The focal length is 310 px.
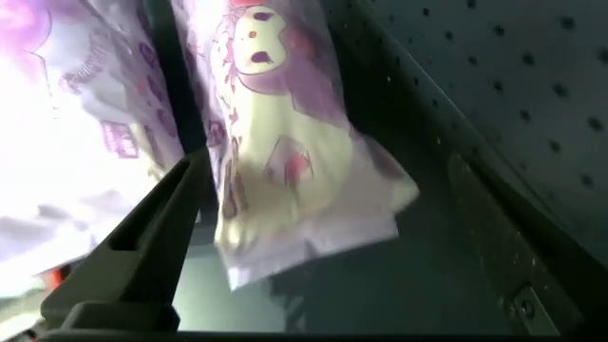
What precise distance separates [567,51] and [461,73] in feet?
0.198

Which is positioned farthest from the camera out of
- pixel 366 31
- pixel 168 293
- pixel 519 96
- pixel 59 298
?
pixel 366 31

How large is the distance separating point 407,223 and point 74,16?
0.814 feet

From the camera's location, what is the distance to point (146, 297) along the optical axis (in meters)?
0.082

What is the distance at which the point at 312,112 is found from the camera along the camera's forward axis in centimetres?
15.4

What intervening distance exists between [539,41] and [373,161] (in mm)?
117

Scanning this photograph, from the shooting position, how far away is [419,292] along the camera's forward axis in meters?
0.225

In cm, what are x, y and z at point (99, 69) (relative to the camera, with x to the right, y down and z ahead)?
(-10.5, -5.2, 16.0)

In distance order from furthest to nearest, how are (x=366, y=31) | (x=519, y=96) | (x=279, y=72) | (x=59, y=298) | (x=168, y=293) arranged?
(x=366, y=31) → (x=519, y=96) → (x=279, y=72) → (x=168, y=293) → (x=59, y=298)

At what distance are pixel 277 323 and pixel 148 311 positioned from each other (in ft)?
0.506

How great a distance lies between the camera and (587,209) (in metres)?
0.183

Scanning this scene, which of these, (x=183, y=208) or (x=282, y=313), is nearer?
(x=183, y=208)

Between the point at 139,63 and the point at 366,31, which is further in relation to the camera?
the point at 366,31

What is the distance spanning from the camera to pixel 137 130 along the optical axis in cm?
15.5

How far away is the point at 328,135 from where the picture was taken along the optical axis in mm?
153

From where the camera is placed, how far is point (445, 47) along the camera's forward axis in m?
0.220

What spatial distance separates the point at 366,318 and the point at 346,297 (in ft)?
0.061

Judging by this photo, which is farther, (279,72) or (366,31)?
(366,31)

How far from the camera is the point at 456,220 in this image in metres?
0.249

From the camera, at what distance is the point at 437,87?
9.32 inches

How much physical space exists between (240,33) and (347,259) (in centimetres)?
16.3

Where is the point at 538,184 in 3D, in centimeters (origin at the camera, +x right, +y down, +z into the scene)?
(15.0, 0.8, 20.1)

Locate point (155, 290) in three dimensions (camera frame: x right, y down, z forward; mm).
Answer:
(-41, 33, 87)
